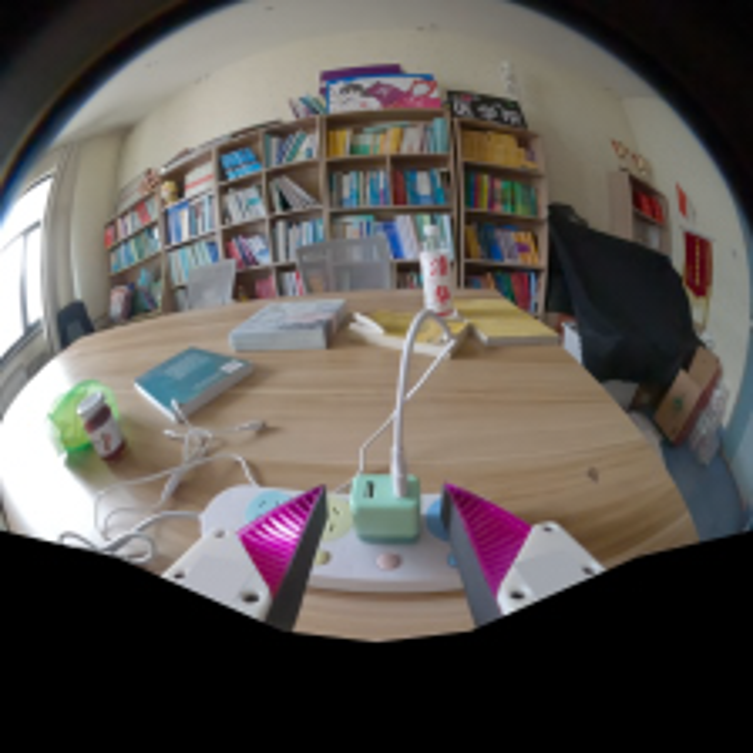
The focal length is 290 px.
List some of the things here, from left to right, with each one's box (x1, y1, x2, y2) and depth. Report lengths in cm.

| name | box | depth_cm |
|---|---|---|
| white charging cable | [57, 403, 266, 565] | 30.4 |
| teal book | [134, 346, 252, 420] | 42.3 |
| wooden bookshelf | [148, 108, 461, 316] | 156.0 |
| white power strip | [161, 528, 272, 622] | 7.0 |
| gray chair | [188, 259, 235, 309] | 172.3 |
| white power strip | [202, 484, 464, 592] | 16.0 |
| gray thick book | [229, 299, 346, 350] | 53.5 |
| gray chair | [296, 235, 397, 292] | 134.6 |
| yellow book | [346, 309, 471, 356] | 54.4 |
| green usb charger | [350, 474, 420, 545] | 15.6 |
| yellow book | [387, 128, 403, 155] | 138.0 |
| wooden bookshelf | [454, 118, 548, 319] | 136.9 |
| yellow book | [454, 299, 558, 346] | 57.4 |
| white power strip | [498, 521, 605, 615] | 7.0 |

